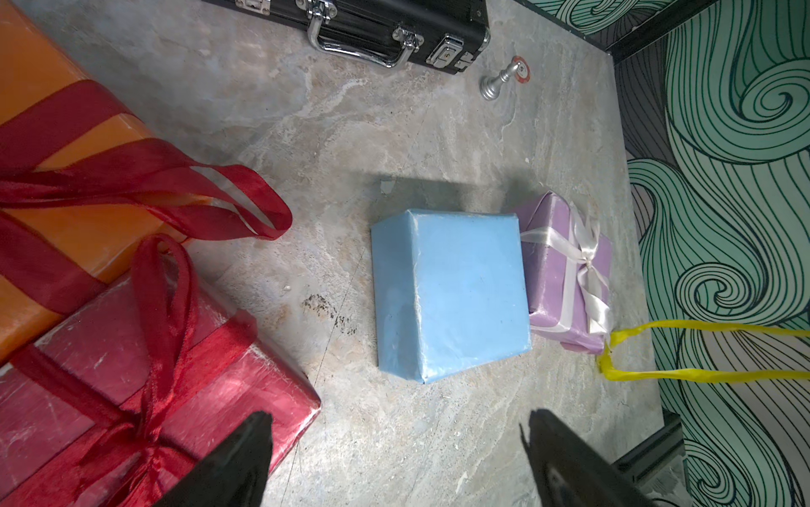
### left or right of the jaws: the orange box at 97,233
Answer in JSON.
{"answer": "left"}

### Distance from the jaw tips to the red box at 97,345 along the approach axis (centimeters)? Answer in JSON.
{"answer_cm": 4.3}

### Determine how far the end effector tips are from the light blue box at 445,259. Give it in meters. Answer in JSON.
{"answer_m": 0.159}

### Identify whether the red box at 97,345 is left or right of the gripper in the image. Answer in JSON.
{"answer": "left"}

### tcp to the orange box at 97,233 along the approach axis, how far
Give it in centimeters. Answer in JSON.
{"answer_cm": 6.9}

